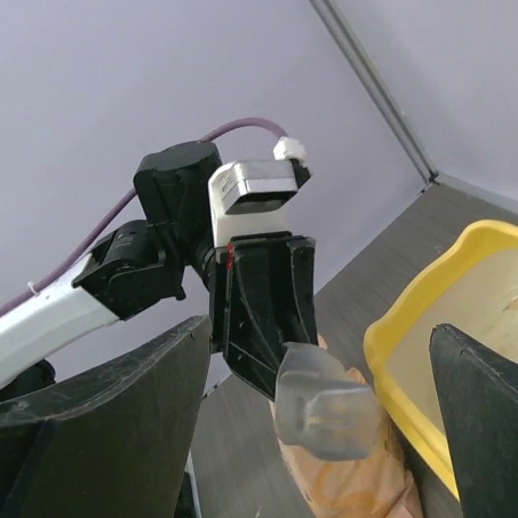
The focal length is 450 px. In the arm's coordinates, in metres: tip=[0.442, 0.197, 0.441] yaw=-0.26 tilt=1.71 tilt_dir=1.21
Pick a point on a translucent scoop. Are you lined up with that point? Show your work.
Translucent scoop: at (327, 412)
Going straight down, the gripper lands: below the image
Gap right in the image ≈ -0.054 m
Gap up in the image ≈ 0.035 m
Image right, in the arm's axes = (cos(yaw), sin(yaw)) = (cos(-0.26), sin(-0.26)) = (0.966, -0.257)
Image up, in the arm's axes = (-sin(yaw), cos(yaw)) = (0.257, 0.966)
Move = gap right × image right + gap up × image up = -0.054 × (0.966, -0.257) + 0.035 × (0.257, 0.966) = (-0.043, 0.048) m
New position = tip + move = (0.442, 0.197) + (-0.043, 0.048) = (0.399, 0.245) m
Distance to move = √((-0.043)² + 0.048²) = 0.064 m
Lined up (within 0.02 m)? 0.064 ≥ 0.02, so no
